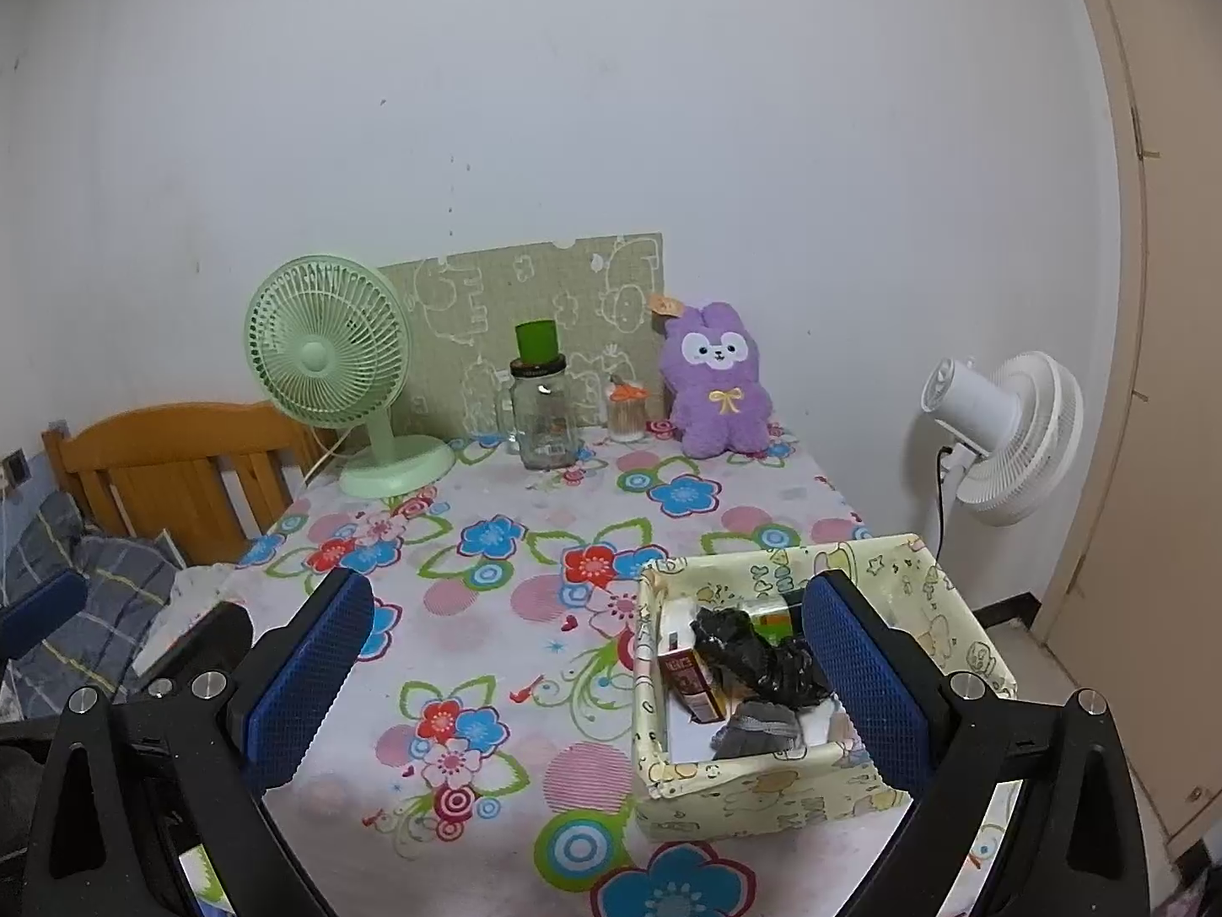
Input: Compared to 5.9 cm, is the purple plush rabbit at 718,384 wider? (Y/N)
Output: Y
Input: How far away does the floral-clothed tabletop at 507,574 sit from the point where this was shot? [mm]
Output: 482
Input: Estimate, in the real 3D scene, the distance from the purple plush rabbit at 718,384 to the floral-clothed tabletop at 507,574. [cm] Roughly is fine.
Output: 36
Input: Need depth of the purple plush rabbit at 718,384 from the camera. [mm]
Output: 658
